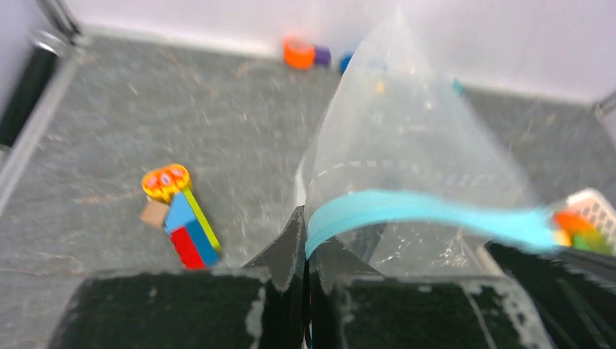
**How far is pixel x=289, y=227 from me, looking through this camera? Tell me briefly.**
11.6 centimeters.

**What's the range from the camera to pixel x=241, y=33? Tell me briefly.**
Around 61.8 centimeters.

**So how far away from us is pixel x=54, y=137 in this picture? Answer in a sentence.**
I'd say 48.5 centimeters.

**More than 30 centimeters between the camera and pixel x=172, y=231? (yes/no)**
Yes

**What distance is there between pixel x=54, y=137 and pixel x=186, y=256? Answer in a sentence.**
I'd say 30.0 centimeters.

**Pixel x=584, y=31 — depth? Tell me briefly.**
Roughly 58.8 centimeters from the viewpoint.

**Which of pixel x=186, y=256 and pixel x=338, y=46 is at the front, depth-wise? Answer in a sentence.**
Pixel x=186, y=256 is in front.

